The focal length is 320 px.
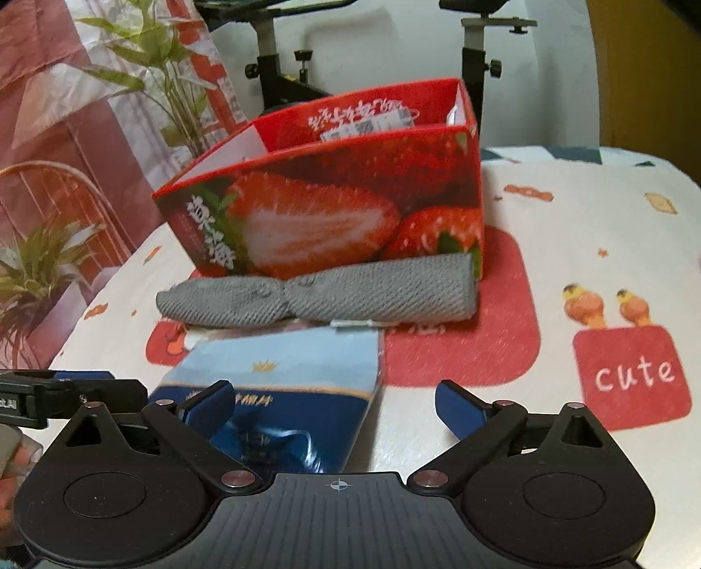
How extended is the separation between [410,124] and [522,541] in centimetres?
43.0

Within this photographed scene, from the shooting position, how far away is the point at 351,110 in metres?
0.375

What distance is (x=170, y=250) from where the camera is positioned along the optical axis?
0.496 metres

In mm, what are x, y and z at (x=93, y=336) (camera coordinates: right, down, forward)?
(-361, 46, 389)

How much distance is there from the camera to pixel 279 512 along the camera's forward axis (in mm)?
46

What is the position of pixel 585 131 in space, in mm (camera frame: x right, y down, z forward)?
(586, -407, 511)

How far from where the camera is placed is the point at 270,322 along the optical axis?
0.895ft

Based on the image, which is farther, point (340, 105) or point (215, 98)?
point (215, 98)

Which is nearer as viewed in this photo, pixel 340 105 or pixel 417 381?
pixel 417 381

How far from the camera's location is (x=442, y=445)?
170mm

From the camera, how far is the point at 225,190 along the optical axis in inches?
10.11

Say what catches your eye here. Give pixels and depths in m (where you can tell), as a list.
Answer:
- exercise bike (270,76): 0.791 m
- grey rolled towel (325,291): 0.250 m
- blue soft pouch (288,384)
- open red strawberry box (333,210): 0.241 m

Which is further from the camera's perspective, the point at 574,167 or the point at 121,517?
the point at 574,167

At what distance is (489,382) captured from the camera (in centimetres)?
18.7

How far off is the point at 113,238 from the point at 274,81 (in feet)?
2.172

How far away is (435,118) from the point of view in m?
0.346

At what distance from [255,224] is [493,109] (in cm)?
108.2
